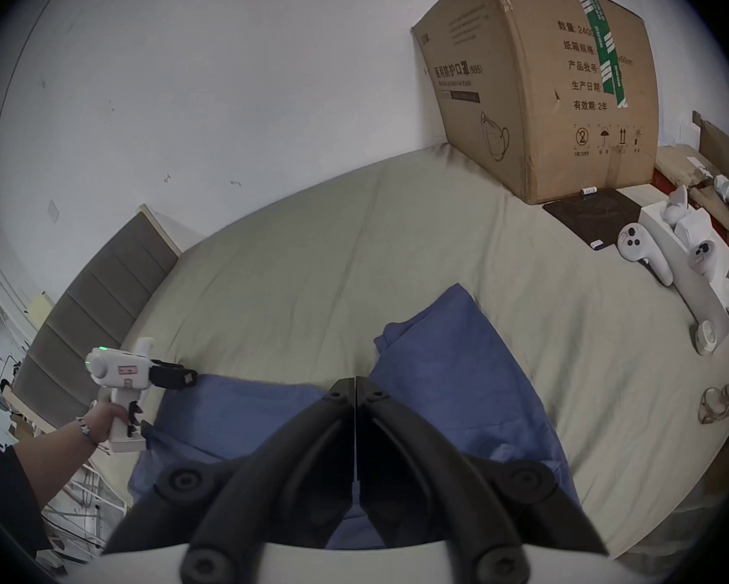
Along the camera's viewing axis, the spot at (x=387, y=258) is 45.3 cm out.
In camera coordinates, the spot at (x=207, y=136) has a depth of 75.9 cm.
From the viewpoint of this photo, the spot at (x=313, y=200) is 82.5 cm away.
